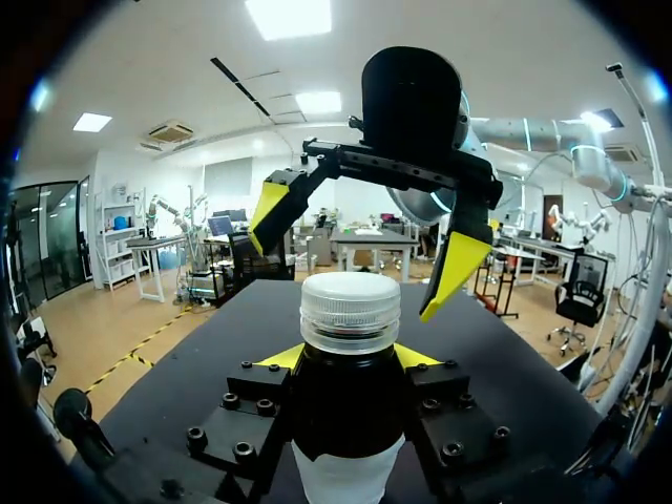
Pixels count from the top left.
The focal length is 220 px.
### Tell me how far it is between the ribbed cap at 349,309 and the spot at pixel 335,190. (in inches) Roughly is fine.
About 150 in

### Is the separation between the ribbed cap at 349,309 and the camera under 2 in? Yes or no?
No

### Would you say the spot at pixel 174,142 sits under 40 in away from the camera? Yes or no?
No

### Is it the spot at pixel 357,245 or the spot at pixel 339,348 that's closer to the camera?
The spot at pixel 339,348

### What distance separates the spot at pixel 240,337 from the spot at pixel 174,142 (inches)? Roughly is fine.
About 162 in

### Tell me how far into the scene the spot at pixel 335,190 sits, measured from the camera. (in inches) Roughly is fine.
About 145 in

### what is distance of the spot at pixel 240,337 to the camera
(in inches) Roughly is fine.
About 15 in

